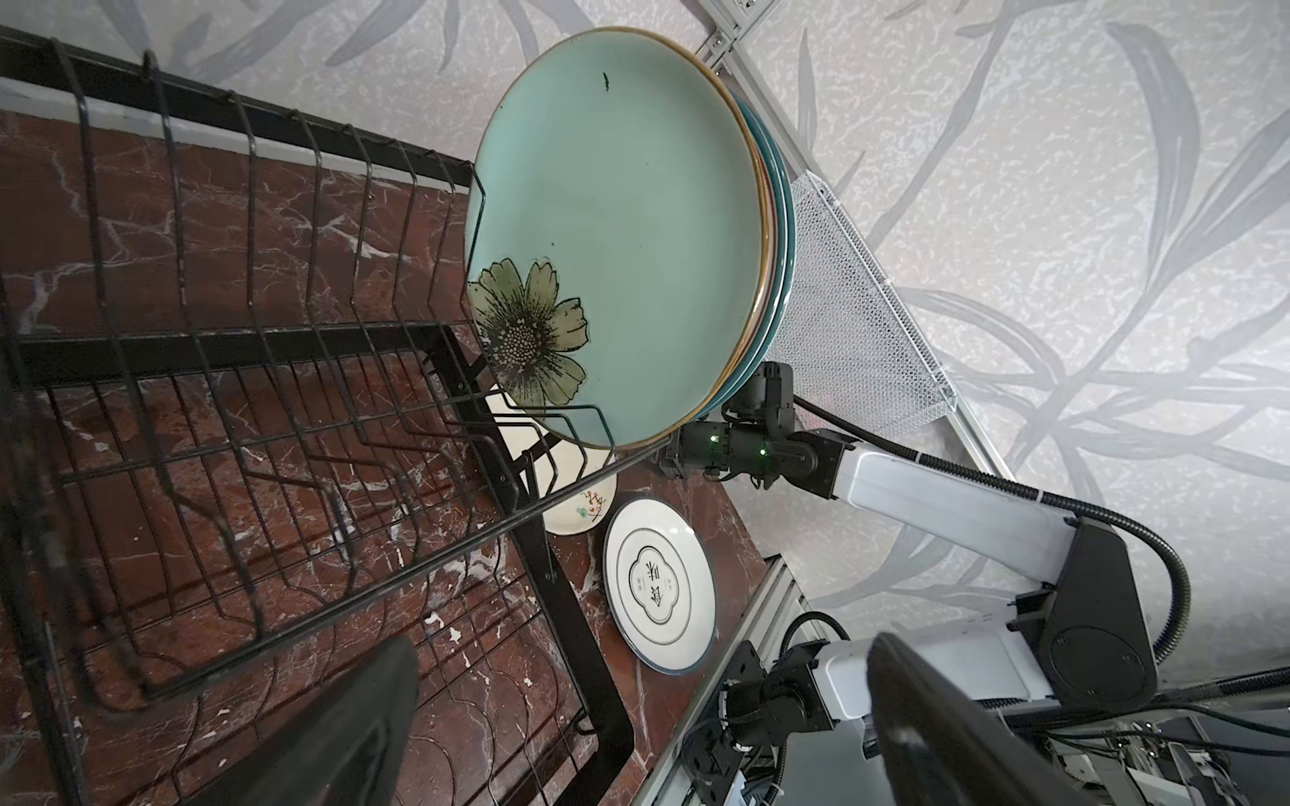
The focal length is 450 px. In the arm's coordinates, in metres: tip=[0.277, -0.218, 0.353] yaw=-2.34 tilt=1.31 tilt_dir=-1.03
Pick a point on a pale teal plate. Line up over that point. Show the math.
Pale teal plate: at (622, 231)
Going straight down, the gripper lands at: (265, 777)
Offset right in the picture: about 0.005 m
Offset up in the picture: about 0.201 m
Picture right, in the arm's axes = (cos(yaw), sin(yaw)) = (cos(-2.34), sin(-2.34)) = (-0.696, -0.718)
Picture up, in the arm's axes = (-sin(yaw), cos(yaw)) = (0.718, -0.696)
Move = offset right * picture right + offset up * picture up = 0.005 * (-0.696, -0.718) + 0.201 * (0.718, -0.696) = (0.141, -0.143) m
Goal = tip + move = (0.277, -0.218) + (0.141, -0.143) = (0.418, -0.361) m
Length of the move = sqrt(0.141^2 + (-0.143)^2) = 0.201 m
Lined up before the move (within 0.02 m)? 0.201 >= 0.02, so no
